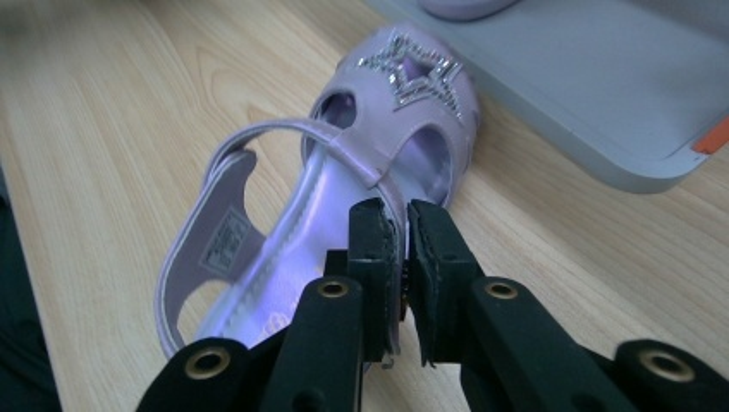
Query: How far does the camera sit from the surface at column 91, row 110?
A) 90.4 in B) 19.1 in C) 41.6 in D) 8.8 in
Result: D)
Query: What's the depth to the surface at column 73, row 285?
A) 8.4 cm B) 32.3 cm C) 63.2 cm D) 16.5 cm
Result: D)
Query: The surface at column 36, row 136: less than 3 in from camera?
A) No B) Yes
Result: A)
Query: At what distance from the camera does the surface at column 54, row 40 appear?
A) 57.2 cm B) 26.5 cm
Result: B)
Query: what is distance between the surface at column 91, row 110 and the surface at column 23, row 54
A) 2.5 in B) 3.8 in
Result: B)
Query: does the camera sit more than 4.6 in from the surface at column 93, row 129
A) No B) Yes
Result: B)
